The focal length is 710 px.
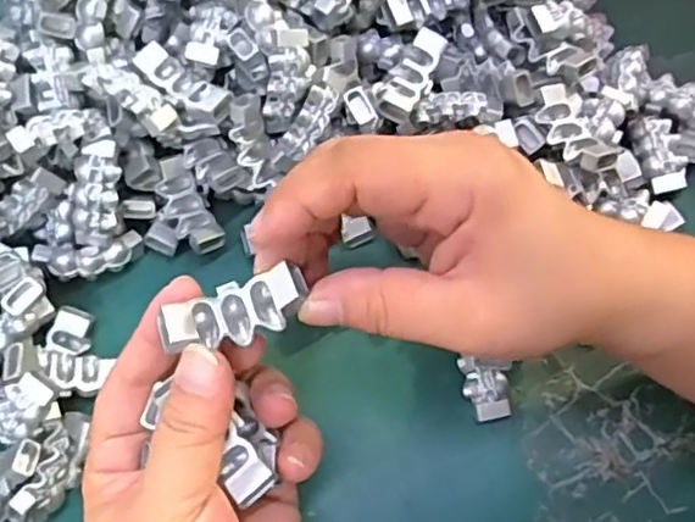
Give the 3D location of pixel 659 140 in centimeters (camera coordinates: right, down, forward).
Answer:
(14.7, -5.7, 33.6)

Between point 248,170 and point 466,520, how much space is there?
0.178m

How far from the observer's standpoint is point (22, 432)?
0.947ft

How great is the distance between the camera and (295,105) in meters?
0.314

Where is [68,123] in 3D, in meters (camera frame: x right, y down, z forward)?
(-0.115, -0.057, 0.294)

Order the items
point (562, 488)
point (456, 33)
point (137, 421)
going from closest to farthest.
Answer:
point (137, 421)
point (562, 488)
point (456, 33)

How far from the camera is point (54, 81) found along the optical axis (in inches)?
12.00

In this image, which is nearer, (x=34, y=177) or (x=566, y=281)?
(x=566, y=281)

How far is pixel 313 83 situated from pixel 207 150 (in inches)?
2.33

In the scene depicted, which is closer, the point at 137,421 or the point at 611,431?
the point at 137,421

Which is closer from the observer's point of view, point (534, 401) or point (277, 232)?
point (277, 232)

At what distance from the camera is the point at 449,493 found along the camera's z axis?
303 millimetres

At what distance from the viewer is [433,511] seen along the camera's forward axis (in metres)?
0.299

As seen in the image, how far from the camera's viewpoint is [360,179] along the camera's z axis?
0.660 ft

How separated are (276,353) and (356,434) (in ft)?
0.169

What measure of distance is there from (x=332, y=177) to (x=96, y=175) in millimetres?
145

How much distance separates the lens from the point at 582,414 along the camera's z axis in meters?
0.312

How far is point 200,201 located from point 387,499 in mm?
159

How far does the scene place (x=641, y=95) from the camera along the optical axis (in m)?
0.349

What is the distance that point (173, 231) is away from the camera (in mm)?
331

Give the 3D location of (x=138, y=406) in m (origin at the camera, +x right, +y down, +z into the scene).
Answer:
(-0.070, 0.049, 0.237)

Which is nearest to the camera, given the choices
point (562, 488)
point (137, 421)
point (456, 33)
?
point (137, 421)

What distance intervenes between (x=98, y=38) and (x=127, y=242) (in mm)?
91
